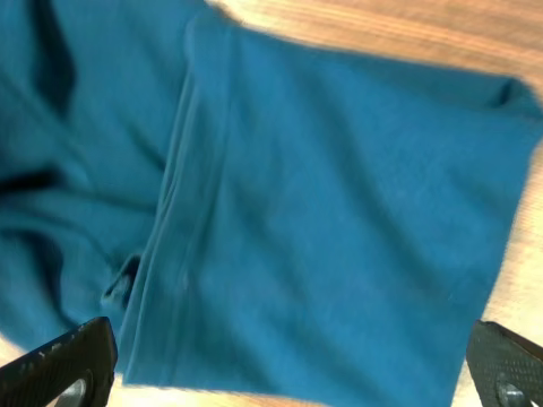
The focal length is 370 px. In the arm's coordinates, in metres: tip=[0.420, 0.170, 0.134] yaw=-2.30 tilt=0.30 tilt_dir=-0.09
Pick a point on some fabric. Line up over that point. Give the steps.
Fabric: pixel (236, 188)
Spot straight below the gripper: (337, 230)
Gap right in the picture ≈ -0.058 m
Gap up in the picture ≈ 0.021 m
Picture right, in the arm's axes = (cos(yaw), sin(yaw)) = (cos(-2.30), sin(-2.30)) = (-0.666, -0.746)
Picture up, in the arm's axes = (-sin(yaw), cos(yaw)) = (0.746, -0.666)
Move = gap right × picture right + gap up × picture up = -0.058 × (-0.666, -0.746) + 0.021 × (0.746, -0.666) = (0.054, 0.029) m
New position = tip + move = (0.420, 0.170) + (0.054, 0.029) = (0.474, 0.199) m
Distance to move = √(0.054² + 0.029²) = 0.061 m
Lined up before moving (within 0.02 m)? 0.061 ≥ 0.02, so no
